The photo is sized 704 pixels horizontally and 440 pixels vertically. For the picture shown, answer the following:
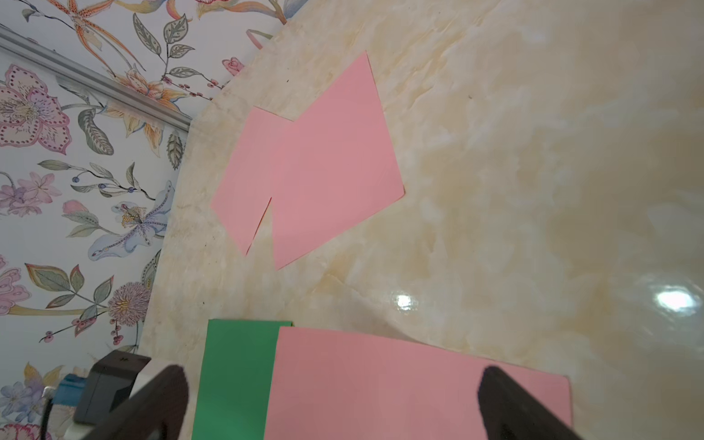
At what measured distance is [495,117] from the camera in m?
0.230

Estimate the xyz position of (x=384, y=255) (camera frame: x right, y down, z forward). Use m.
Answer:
(0.027, 0.028, 0.265)

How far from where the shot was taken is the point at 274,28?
1.791 ft

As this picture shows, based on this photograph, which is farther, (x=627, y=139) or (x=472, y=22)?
(x=472, y=22)

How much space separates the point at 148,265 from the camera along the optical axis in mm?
704

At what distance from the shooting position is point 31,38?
57.0 cm

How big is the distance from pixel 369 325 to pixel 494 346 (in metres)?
0.097

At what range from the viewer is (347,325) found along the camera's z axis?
0.271 m

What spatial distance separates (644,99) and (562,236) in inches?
3.18

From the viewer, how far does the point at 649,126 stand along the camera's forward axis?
17.2cm

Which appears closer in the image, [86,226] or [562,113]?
[562,113]

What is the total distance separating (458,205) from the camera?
0.761ft

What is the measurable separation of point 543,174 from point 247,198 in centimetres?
38.6

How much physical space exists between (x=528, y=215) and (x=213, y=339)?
0.405m

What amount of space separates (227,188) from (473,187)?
427 mm

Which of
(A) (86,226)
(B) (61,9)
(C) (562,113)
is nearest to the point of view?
(C) (562,113)

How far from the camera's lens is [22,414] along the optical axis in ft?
1.709

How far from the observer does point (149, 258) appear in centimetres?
70.8

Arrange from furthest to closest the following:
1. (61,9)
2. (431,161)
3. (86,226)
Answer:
1. (86,226)
2. (61,9)
3. (431,161)

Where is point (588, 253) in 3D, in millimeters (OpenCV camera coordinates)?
(129, 17, 175)

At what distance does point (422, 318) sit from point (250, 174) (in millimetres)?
353

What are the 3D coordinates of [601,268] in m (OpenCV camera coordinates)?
(0.131, 0.024, 0.170)

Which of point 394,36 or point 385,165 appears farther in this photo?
point 394,36
